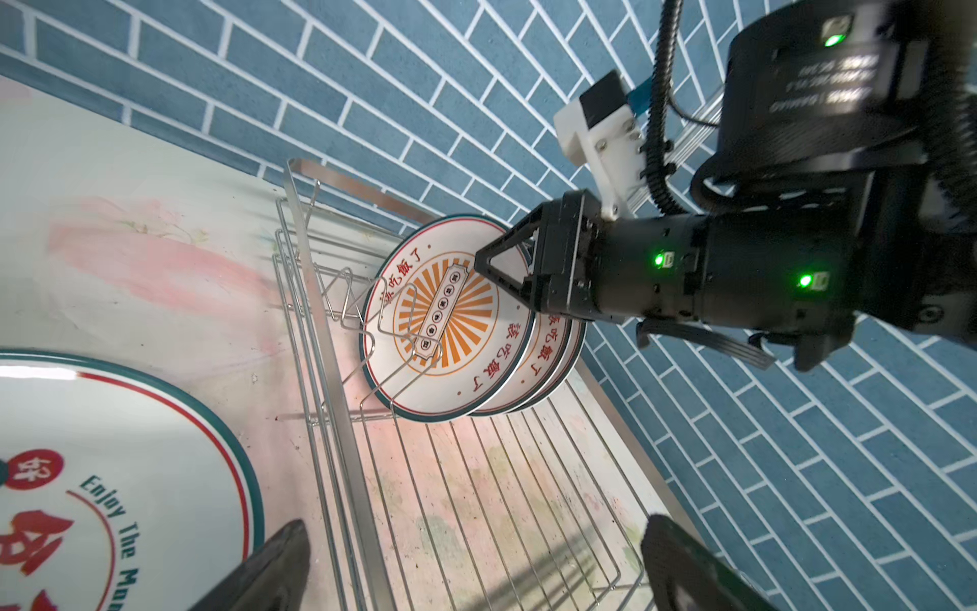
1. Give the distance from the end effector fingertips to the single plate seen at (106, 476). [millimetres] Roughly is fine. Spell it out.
two hundred twenty-one millimetres
